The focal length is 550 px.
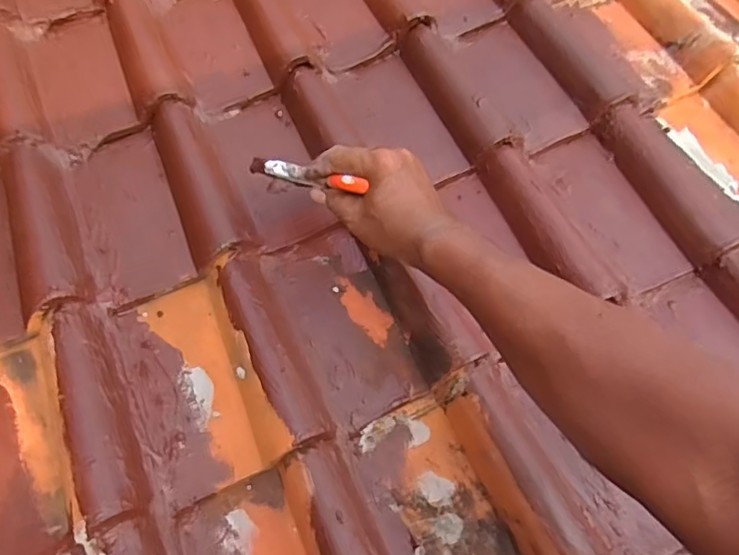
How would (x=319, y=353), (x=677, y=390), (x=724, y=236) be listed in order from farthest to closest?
(x=724, y=236)
(x=319, y=353)
(x=677, y=390)

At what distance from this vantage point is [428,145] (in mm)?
727

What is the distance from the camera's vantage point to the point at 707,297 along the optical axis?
2.257 ft

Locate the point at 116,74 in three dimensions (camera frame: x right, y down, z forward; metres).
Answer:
(-0.349, -0.279, 0.735)

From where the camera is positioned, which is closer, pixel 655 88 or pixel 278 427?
pixel 278 427

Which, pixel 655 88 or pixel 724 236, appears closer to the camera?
pixel 724 236

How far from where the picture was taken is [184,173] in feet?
2.172

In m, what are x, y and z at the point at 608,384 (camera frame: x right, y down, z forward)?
(0.139, 0.063, 0.336)

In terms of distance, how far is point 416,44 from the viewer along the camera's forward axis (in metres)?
0.788

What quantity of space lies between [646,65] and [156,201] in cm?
71.5

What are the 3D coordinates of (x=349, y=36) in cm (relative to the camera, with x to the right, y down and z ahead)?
(-3.0, -34.6, 79.3)

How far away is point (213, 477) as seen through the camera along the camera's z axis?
1.766 ft

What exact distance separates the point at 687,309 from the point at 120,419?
648mm

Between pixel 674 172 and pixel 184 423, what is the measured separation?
661 mm

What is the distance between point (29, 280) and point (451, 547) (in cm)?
52.0

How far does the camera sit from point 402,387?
593 millimetres

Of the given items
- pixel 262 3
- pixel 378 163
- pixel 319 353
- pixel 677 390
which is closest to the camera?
pixel 677 390

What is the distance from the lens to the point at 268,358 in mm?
561

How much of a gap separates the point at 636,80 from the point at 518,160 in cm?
25.6

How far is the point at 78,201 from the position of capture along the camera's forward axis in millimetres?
651

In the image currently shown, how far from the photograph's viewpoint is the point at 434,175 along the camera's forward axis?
2.364ft

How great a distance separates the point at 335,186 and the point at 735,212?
1.800 feet

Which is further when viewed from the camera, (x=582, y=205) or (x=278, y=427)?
(x=582, y=205)
